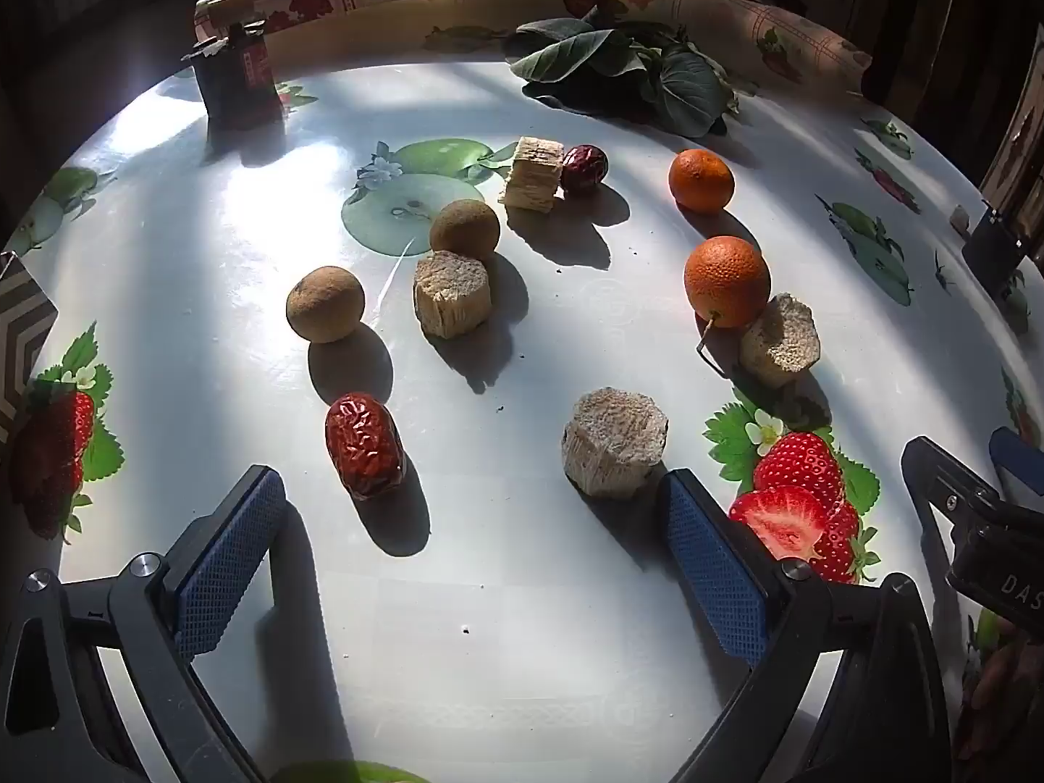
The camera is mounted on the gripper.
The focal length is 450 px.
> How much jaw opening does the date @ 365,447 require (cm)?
1.8 centimeters.
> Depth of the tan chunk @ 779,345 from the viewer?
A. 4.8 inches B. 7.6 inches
A
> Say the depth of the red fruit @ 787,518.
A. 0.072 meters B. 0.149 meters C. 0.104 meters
C
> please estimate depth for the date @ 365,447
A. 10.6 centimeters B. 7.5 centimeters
A
